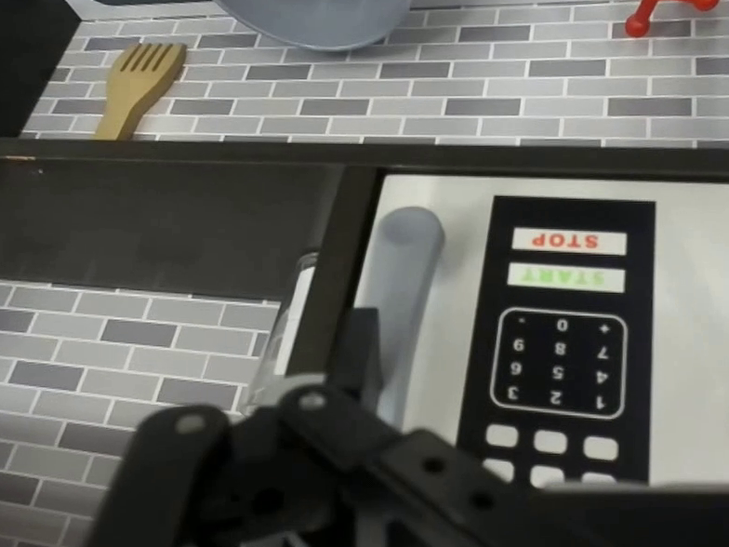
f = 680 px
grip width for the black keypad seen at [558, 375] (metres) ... 0.035
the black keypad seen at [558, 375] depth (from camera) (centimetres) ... 18.1
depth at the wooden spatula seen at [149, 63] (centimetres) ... 45.7
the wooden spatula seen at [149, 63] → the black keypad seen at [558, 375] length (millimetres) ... 390
